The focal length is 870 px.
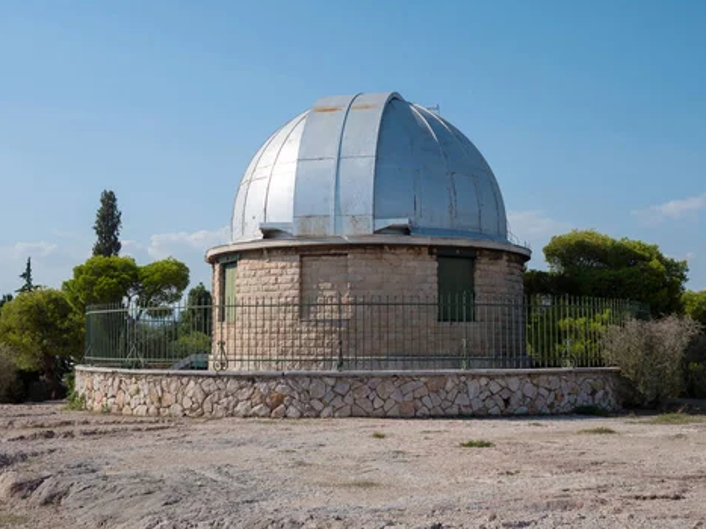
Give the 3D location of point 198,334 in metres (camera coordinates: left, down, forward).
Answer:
(3.30, 1.50, 18.66)

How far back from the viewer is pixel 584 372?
1656cm

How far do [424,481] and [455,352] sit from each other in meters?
9.53

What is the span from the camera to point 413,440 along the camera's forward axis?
12265 millimetres

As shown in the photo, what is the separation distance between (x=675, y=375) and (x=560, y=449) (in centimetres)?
649

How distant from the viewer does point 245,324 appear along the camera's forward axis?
1919 centimetres

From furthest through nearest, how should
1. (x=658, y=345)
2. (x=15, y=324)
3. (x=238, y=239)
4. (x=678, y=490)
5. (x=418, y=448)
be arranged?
(x=15, y=324) > (x=238, y=239) > (x=658, y=345) > (x=418, y=448) > (x=678, y=490)

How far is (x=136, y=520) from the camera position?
714 centimetres

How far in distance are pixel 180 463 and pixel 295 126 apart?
12066 millimetres

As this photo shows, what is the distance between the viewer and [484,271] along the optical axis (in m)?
19.1

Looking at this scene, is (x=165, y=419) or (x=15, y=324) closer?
(x=165, y=419)

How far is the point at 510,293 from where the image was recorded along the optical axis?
1982cm

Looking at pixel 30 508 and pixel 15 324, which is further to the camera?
pixel 15 324

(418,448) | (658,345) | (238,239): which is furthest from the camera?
(238,239)

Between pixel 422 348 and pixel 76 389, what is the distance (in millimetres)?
7862

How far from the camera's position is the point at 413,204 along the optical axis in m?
19.0

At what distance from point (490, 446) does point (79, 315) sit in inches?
726

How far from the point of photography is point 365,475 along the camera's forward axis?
9.25m

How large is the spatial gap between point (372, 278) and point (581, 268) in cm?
1004

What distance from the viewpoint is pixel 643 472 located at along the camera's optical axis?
29.7 feet

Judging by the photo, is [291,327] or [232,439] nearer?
[232,439]

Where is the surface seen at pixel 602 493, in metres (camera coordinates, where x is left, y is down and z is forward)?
(-2.25, 2.07, 7.85)

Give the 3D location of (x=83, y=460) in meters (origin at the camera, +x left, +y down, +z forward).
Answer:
(3.23, 2.35, 10.51)
